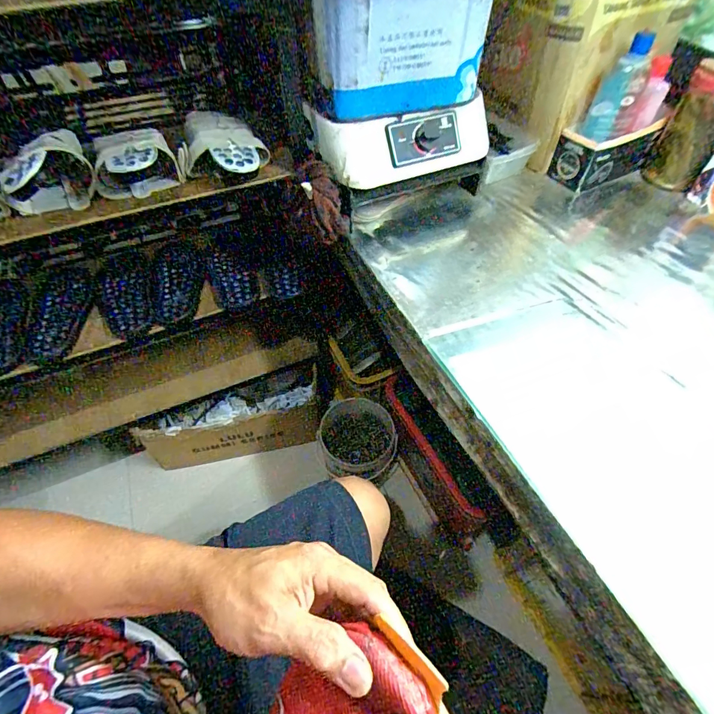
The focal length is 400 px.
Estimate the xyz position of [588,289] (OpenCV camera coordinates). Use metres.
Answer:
(0.327, -0.095, 0.564)

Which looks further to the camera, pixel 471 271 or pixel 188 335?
pixel 188 335

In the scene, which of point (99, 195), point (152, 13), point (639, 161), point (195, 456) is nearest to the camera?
point (152, 13)

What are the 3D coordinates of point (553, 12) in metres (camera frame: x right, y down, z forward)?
(0.286, -0.501, 0.580)

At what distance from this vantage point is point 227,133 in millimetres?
632

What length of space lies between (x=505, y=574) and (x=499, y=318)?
0.65 metres

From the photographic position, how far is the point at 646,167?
2.355 ft

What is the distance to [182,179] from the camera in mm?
641

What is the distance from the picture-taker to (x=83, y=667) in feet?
1.09

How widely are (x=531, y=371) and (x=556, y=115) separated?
1.607 ft

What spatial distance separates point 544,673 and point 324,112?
109.5 cm

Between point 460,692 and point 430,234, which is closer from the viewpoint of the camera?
point 430,234

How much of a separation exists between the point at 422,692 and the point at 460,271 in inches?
19.77

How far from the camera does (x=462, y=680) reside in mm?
833

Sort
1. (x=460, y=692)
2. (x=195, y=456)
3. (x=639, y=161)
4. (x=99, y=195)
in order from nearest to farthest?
(x=99, y=195)
(x=639, y=161)
(x=460, y=692)
(x=195, y=456)

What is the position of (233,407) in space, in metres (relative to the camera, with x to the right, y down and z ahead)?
(-0.351, 0.145, 1.137)

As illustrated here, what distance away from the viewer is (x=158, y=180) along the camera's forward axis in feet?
2.06

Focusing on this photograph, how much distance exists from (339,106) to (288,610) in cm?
60.9

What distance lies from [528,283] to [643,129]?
0.38 m

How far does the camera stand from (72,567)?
30.0 cm

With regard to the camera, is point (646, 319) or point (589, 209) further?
point (589, 209)

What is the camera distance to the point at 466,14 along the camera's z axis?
0.51m

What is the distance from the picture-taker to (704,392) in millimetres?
461
